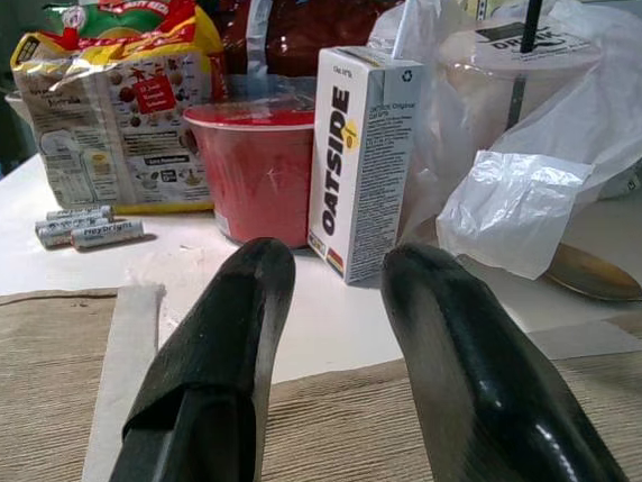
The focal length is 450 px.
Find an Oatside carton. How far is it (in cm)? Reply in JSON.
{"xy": [368, 91], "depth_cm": 20.6}
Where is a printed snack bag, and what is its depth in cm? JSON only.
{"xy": [107, 100], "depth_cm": 33.6}
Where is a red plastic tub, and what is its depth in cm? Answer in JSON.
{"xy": [254, 144], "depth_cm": 26.8}
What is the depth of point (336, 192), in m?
0.25
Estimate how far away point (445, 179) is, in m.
0.25
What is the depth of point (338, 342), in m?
0.21
